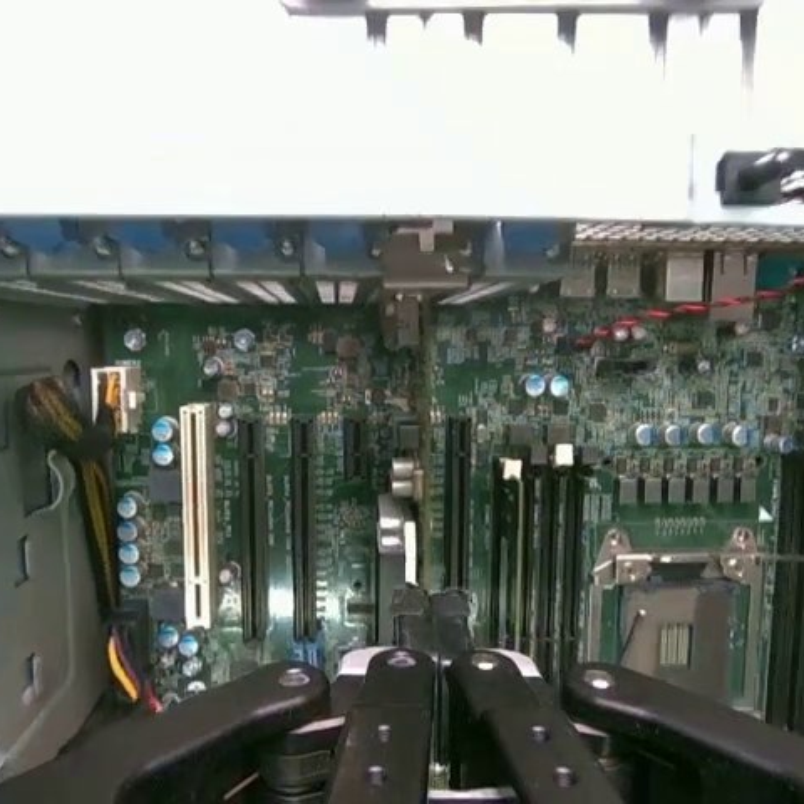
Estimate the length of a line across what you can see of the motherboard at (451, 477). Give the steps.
Actual span ≈ 27.6 cm
Endpoints: (115, 473), (782, 482)
Apparent span = √((782 - 115)² + (482 - 473)²) = 667 px
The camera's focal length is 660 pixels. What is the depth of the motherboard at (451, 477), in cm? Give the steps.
Distance from the camera = focal length · actual span / apparent span = 660 · 27.6 / 667 = 27.3 cm
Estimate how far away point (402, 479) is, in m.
0.256
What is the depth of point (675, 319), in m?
0.269
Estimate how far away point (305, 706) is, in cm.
9.6
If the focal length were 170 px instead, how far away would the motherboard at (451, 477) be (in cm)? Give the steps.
Distance from the camera = focal length · actual span / apparent span = 170 · 27.6 / 667 = 7.0 cm
